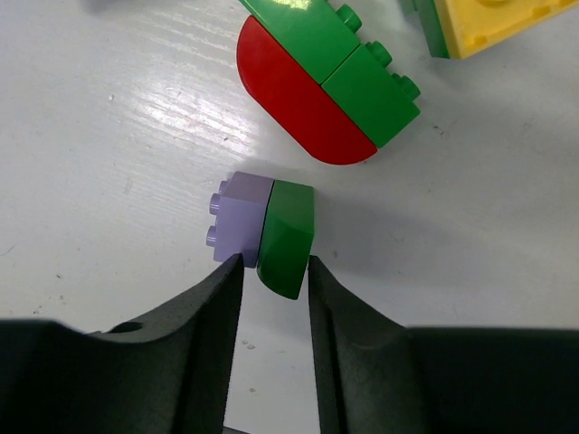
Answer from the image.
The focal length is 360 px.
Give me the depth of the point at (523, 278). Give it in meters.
0.183 m
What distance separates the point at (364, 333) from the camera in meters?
0.074 m
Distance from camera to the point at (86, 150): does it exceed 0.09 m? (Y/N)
Y
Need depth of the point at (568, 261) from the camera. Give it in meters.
0.176 m
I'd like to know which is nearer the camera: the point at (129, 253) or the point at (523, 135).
the point at (523, 135)
